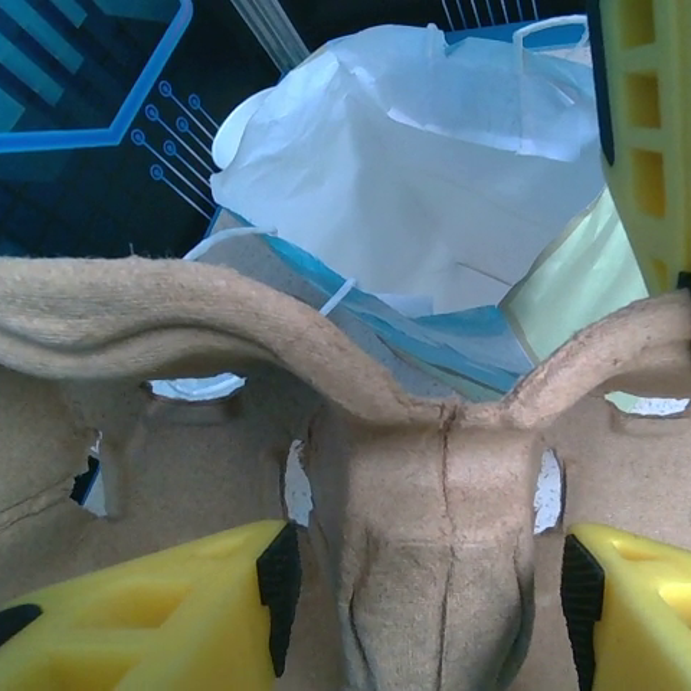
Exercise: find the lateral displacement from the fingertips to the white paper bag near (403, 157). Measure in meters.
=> Left 0.018 m.
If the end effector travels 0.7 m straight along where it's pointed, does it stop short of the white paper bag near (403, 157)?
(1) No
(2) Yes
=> 1
